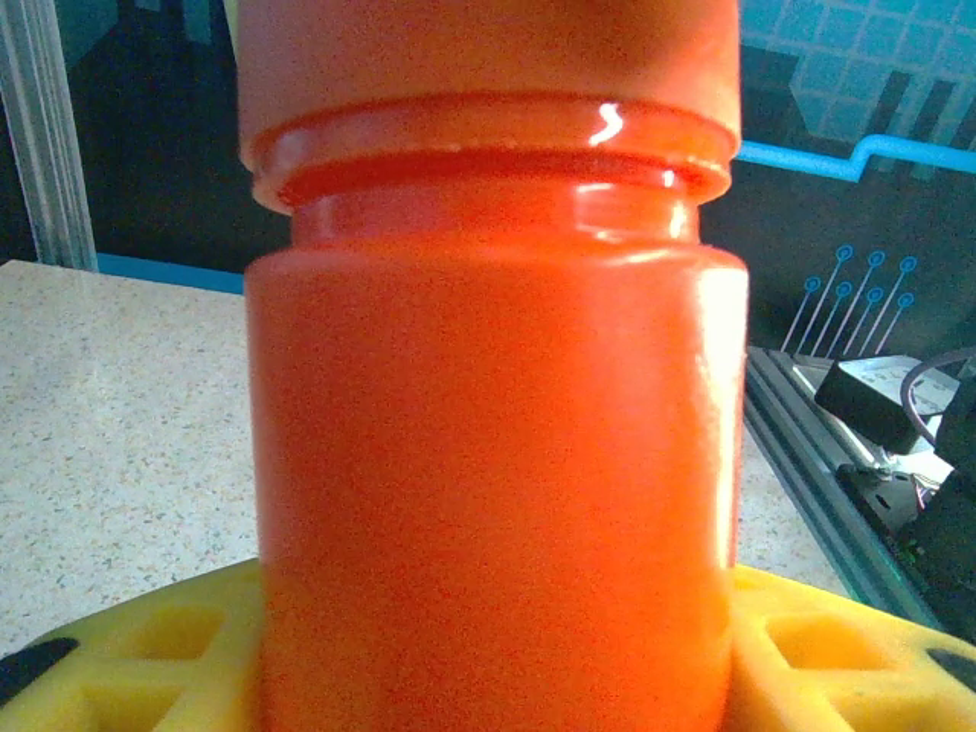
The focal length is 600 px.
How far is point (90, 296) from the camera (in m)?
0.536
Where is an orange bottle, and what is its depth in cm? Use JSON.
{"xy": [499, 327], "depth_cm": 4.8}
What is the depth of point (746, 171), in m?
0.582
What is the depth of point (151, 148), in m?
0.578
